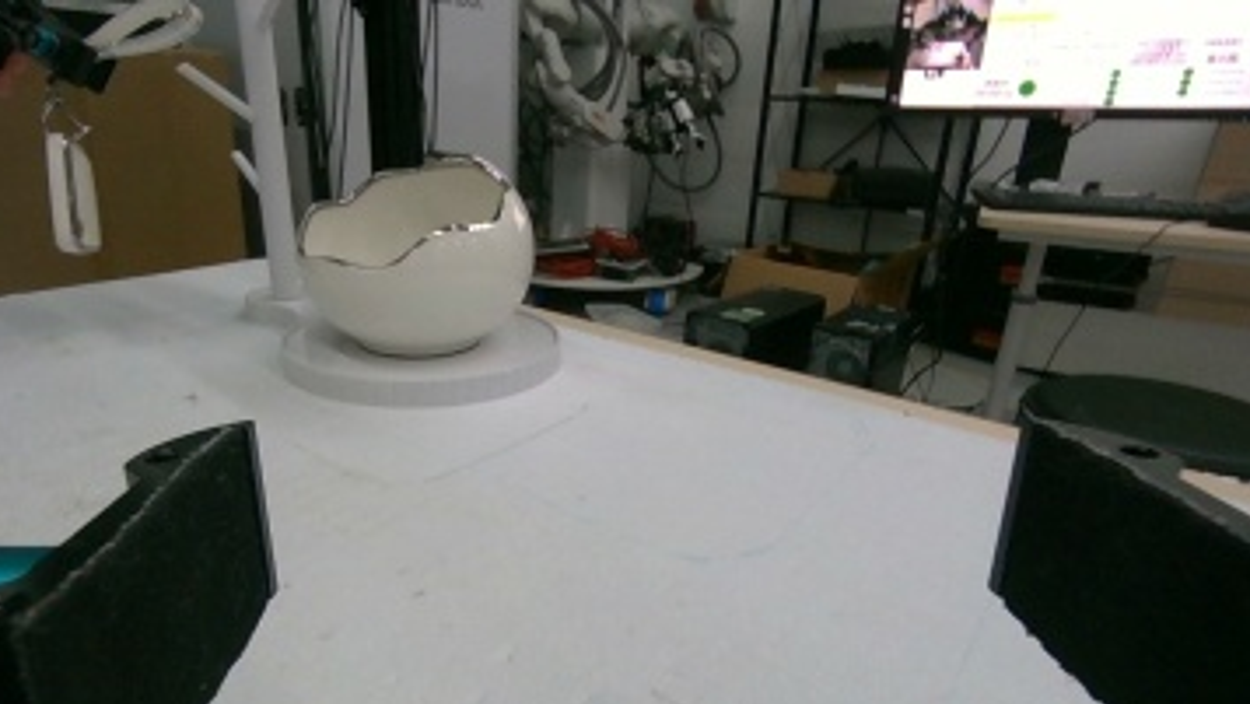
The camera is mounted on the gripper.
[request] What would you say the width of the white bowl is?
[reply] I'd put it at 126 mm.
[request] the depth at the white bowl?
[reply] 383 mm.
